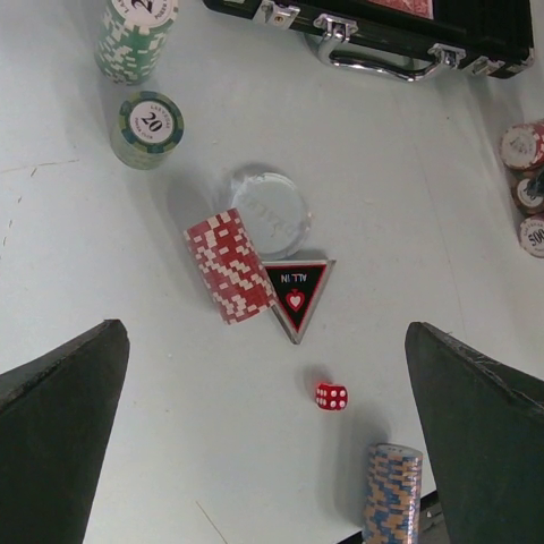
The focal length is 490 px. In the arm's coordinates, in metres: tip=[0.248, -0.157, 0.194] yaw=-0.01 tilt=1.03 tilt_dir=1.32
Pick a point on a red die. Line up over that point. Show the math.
Red die: at (331, 393)
Where the gripper would land: (156, 327)
Gap right in the picture ≈ 0.124 m
Gap up in the picture ≈ -0.049 m
Picture right, in the arm's axes = (cos(yaw), sin(yaw)) = (cos(-0.01), sin(-0.01)) = (1.000, -0.010)
Picture up, in the arm's axes = (-sin(yaw), cos(yaw)) = (0.010, 1.000)
Move = gap right × picture right + gap up × picture up = 0.124 × (1.000, -0.010) + (-0.049) × (0.010, 1.000) = (0.124, -0.050) m
Target = tip + move = (0.248, -0.157) + (0.124, -0.050) = (0.372, -0.207) m
Distance to move = √(0.124² + (-0.050)²) = 0.134 m
Already lined up (within 0.02 m)? 0.134 ≥ 0.02, so no
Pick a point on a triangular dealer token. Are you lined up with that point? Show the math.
Triangular dealer token: at (297, 277)
Where the gripper would land: (156, 327)
Gap right in the picture ≈ 0.100 m
Gap up in the picture ≈ 0.037 m
Picture right, in the arm's axes = (cos(yaw), sin(yaw)) = (cos(-0.01), sin(-0.01)) = (1.000, -0.010)
Picture up, in the arm's axes = (-sin(yaw), cos(yaw)) = (0.010, 1.000)
Move = gap right × picture right + gap up × picture up = 0.100 × (1.000, -0.010) + 0.037 × (0.010, 1.000) = (0.100, 0.036) m
Target = tip + move = (0.248, -0.157) + (0.100, 0.036) = (0.348, -0.121) m
Distance to move = √(0.100² + 0.036²) = 0.106 m
Lined up (within 0.02 m)? 0.106 ≥ 0.02, so no
